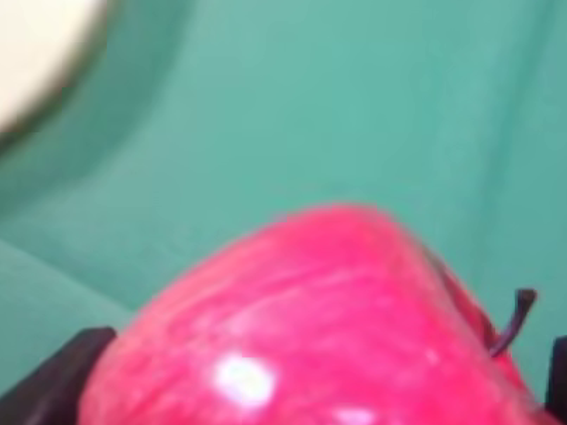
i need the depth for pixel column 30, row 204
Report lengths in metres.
about 0.177 m
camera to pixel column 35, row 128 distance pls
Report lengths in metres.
about 0.177 m
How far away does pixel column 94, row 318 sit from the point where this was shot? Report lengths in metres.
about 0.172 m
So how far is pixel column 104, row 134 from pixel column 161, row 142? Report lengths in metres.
about 0.015 m
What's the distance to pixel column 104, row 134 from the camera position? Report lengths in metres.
about 0.174 m
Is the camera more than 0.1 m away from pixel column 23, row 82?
yep
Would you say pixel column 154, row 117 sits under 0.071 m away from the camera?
nope
